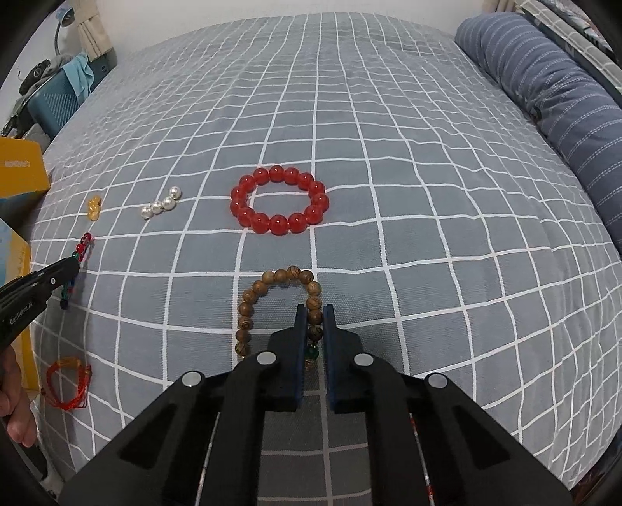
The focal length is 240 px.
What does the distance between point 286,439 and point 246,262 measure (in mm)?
113

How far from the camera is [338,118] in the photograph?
25.5cm

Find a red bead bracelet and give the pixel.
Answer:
[279,199]

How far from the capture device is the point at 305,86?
0.311 m

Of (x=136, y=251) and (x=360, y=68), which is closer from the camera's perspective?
(x=136, y=251)

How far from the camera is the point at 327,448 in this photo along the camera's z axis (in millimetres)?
101

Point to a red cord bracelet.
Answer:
(68,383)

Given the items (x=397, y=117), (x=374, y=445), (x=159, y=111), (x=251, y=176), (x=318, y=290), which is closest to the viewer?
(x=374, y=445)

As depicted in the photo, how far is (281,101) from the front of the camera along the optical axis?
0.924 feet

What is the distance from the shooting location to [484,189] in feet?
0.638

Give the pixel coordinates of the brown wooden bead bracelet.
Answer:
(264, 284)

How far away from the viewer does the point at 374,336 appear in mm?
132

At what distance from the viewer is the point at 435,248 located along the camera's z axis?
160 mm

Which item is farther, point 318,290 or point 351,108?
point 351,108

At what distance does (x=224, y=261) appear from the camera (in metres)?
0.154

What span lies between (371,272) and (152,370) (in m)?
0.161

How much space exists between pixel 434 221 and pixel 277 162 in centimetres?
14.6

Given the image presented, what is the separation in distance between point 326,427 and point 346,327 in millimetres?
61

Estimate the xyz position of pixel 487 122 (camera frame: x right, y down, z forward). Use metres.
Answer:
(0.298, -0.230, 0.292)

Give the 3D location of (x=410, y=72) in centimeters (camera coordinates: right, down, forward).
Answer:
(20.0, -39.0, 37.6)

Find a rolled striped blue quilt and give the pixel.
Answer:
(544, 82)
